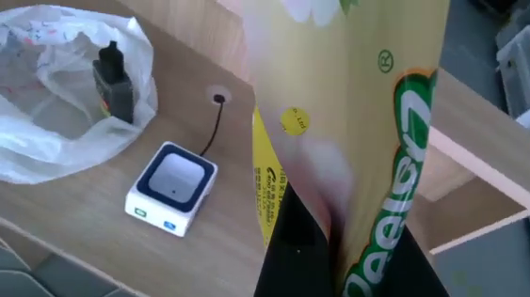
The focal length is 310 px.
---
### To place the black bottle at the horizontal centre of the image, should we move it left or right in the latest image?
right

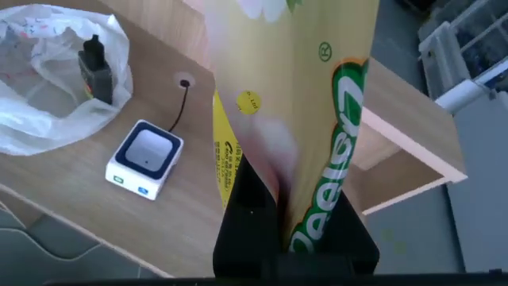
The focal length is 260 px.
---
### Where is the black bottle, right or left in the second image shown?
left

